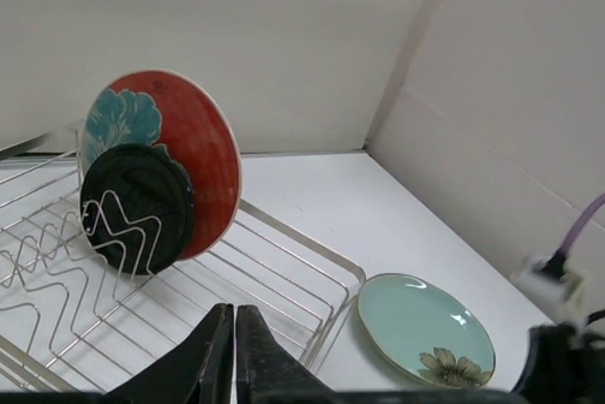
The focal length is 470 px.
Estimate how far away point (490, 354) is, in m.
0.618
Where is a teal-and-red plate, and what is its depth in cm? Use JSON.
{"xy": [189, 146], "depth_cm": 51.5}
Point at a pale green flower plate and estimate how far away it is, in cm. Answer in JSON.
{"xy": [426, 328], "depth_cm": 63.7}
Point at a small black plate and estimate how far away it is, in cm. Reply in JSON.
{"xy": [138, 209], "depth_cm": 52.3}
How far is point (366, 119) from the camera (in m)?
1.029
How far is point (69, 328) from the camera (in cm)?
48.4
